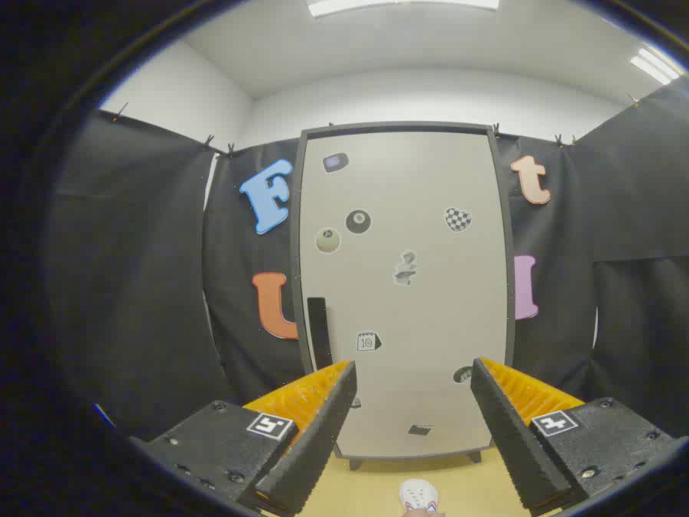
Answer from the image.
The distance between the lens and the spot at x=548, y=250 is 81.4 cm.
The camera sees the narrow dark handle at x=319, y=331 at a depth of 42.6 cm.
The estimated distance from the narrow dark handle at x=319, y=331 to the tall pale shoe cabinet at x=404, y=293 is 17.3 cm.
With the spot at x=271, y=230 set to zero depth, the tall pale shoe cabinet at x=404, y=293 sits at -74.4 cm.
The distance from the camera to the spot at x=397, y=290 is 41.7 cm.
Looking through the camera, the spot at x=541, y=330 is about 80.4 cm away.
